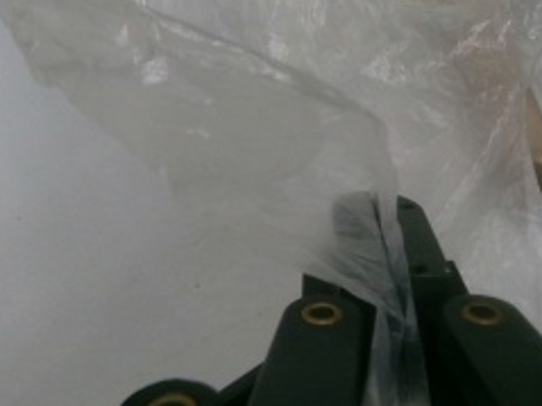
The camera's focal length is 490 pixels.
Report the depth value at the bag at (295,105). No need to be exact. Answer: 17 centimeters.
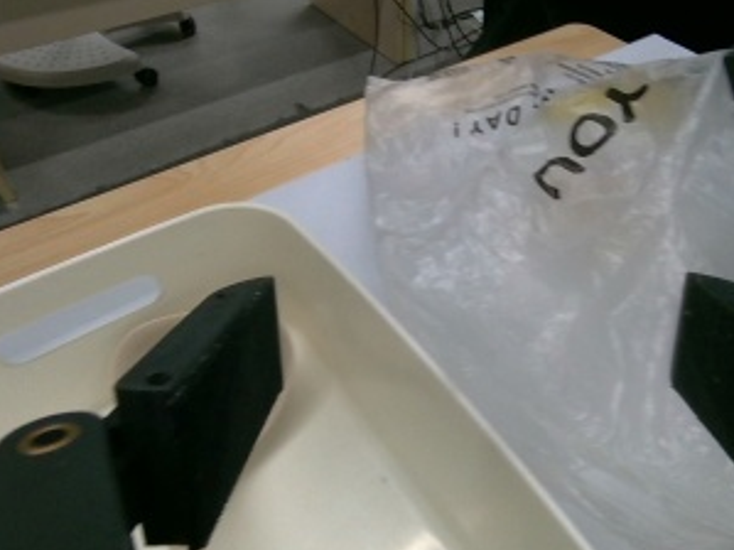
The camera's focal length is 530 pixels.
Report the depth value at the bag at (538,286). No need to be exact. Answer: 33 centimeters.
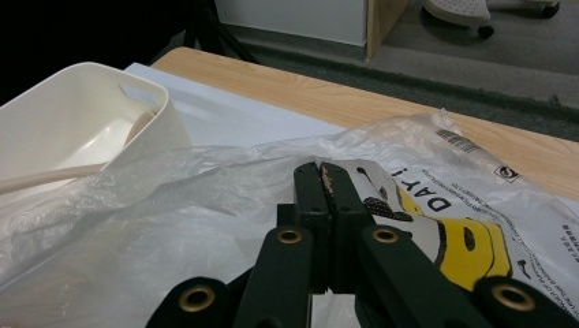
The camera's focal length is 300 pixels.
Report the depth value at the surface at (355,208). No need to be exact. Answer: 8 centimeters.
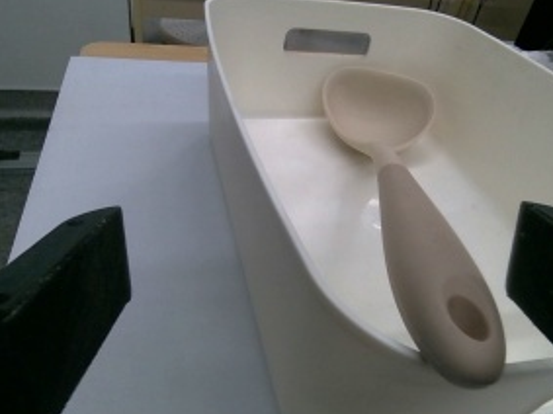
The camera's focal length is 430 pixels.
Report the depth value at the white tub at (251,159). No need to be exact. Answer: 14 centimeters.
